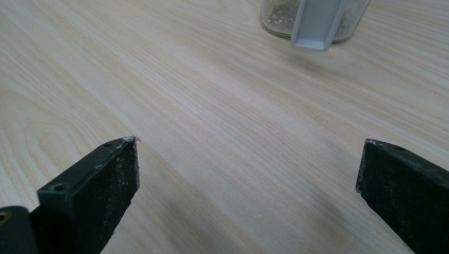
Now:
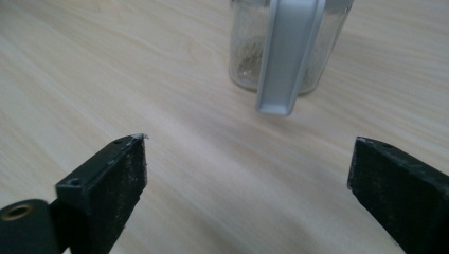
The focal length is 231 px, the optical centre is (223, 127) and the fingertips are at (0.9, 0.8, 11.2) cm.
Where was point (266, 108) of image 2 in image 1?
[302, 43]
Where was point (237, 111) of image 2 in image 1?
[268, 55]
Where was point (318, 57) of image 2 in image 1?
[356, 4]
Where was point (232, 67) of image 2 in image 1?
[264, 14]
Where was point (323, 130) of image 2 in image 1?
[358, 76]
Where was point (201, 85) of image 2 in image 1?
[231, 30]
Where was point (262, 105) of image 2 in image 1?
[297, 40]
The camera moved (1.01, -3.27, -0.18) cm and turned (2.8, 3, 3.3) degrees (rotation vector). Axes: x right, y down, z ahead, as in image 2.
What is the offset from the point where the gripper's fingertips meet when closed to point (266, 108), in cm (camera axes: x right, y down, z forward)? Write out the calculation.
Match in image 1: (302, 43)
Lens distortion: small
Corrected for the turn = (302, 43) rotated by (-2.8, -3, -3.3) degrees = (283, 53)
Disparity in y = 53 - 108 = -55 px
Pixels from centre = 53 - 127 = -74 px
Depth = (focal length × move down - pixels from centre × move ahead) / disparity = (231 × (-3.27) - (-74) × (-0.18)) / (-55) = (-755.37 - 13.32) / (-55) = -768.69 / (-55) = 14.0 cm
Right of the camera = (x - centre x) × depth / focal length = (266 - 223) × 14.0 / 231 = 2.6 cm
Down from the camera = (y - centre y) × depth / focal length = (108 - 127) × 14.0 / 231 = -1.2 cm
From the fingertips = (right, down, depth) - fingertips = (2.6, -1.2, 14.0) - (0.9, 0.8, 11.2) = (1.7, -2.0, 2.8) cm
Between the fingers? no
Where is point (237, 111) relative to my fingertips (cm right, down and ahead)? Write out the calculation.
Match in image 1: (268, 55)
Lens distortion: small
Corrected for the turn = (268, 55) rotated by (-2.8, -3, -3.3) degrees = (251, 66)
Disparity in y = 66 - 111 = -45 px
Pixels from centre = 66 - 127 = -61 px
Depth = (focal length × move down - pixels from centre × move ahead) / disparity = (231 × (-3.27) - (-61) × (-0.18)) / (-45) = (-755.37 - 10.98) / (-45) = -766.35 / (-45) = 17.0 cm
Right of the camera = (x - centre x) × depth / focal length = (237 - 223) × 17.0 / 231 = 1.0 cm
Down from the camera = (y - centre y) × depth / focal length = (111 - 127) × 17.0 / 231 = -1.2 cm
From the fingertips = (right, down, depth) - fingertips = (1.0, -1.2, 17.0) - (0.9, 0.8, 11.2) = (0.1, -2.0, 5.8) cm
Between the fingers? no
